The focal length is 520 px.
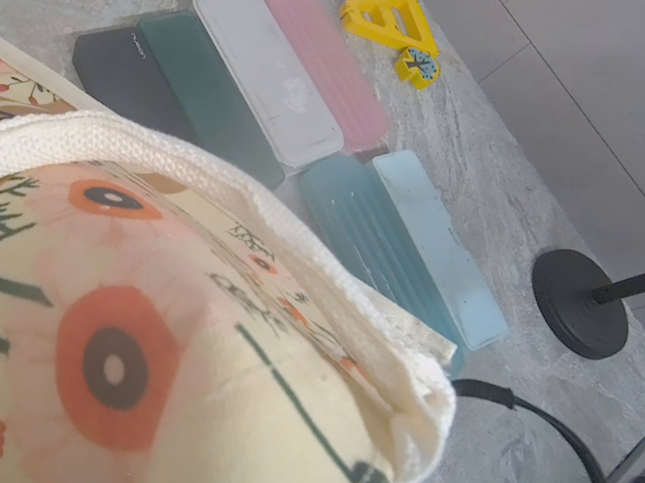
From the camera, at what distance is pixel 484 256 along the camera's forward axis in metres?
0.661

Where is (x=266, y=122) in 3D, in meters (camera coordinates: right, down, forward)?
(-0.055, -0.106, 0.505)

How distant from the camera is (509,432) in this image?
584 millimetres

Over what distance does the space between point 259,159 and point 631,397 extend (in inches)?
18.96

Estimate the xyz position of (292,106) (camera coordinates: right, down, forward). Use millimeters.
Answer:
(-32, -125, 533)

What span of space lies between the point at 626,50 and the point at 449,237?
346 mm

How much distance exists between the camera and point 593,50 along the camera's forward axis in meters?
0.797

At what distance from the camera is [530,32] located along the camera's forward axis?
0.831m

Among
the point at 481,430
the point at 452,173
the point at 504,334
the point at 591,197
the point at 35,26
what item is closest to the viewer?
the point at 35,26

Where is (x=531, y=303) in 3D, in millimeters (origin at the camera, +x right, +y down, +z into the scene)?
(208, 61, 677)

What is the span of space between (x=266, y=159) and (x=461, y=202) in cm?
26.8

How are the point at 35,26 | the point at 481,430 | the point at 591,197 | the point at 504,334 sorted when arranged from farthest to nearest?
the point at 591,197 > the point at 504,334 > the point at 481,430 > the point at 35,26

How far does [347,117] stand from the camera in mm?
580

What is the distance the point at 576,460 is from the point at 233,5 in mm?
536

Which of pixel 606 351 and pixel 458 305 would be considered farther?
pixel 606 351

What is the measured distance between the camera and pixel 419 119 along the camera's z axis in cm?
68.6

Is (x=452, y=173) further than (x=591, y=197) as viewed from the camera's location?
No

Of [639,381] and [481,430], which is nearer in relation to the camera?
[481,430]

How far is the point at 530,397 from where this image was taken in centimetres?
61.9

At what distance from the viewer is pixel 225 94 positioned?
48.9cm

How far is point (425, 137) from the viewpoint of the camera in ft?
2.237

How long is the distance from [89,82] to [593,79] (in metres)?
0.651

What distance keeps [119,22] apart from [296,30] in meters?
0.196
